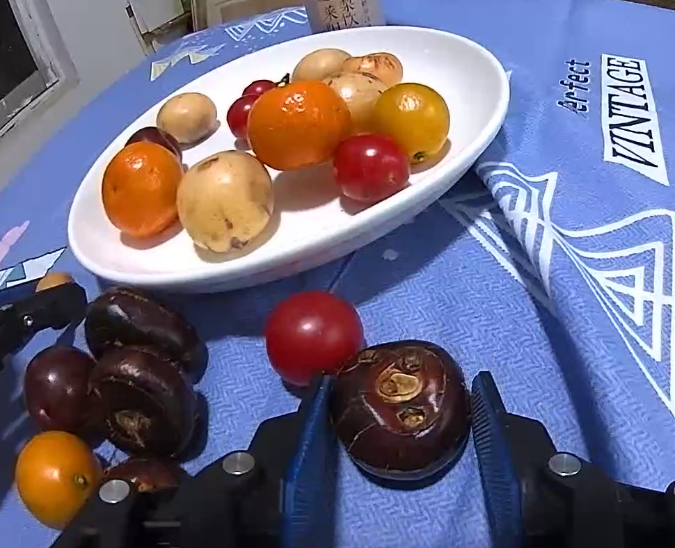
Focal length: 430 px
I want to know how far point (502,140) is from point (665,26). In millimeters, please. 294
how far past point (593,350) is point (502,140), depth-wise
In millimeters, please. 100
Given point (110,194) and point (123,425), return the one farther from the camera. point (110,194)
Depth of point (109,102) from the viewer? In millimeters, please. 476
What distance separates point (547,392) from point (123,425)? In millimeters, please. 139
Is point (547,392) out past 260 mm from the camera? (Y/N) N
